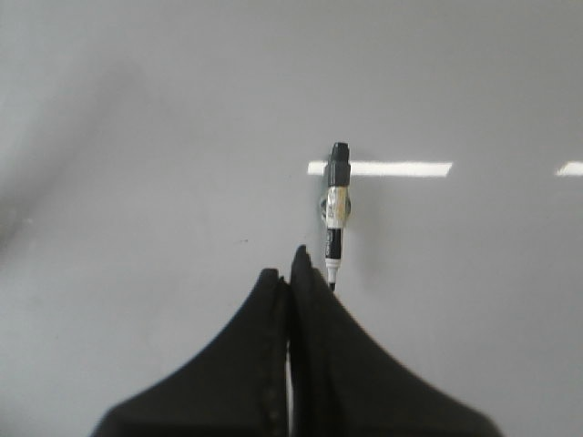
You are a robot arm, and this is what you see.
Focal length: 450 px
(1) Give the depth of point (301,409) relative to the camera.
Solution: 9.1 cm or so.
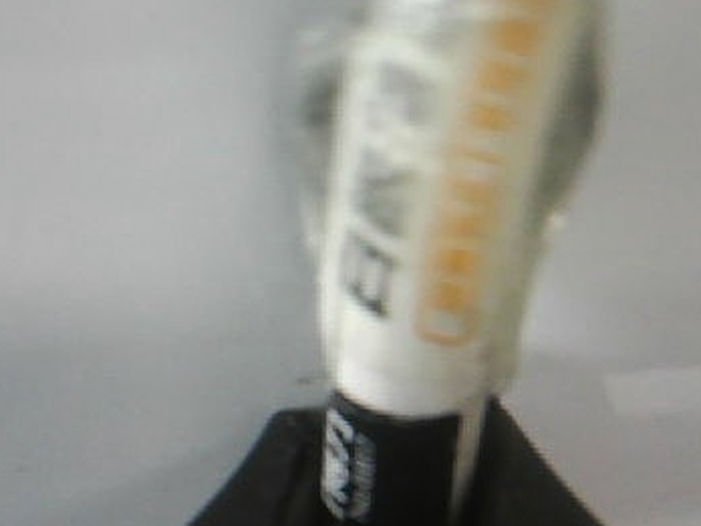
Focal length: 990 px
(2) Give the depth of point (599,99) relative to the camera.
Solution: 10.2 cm or so.
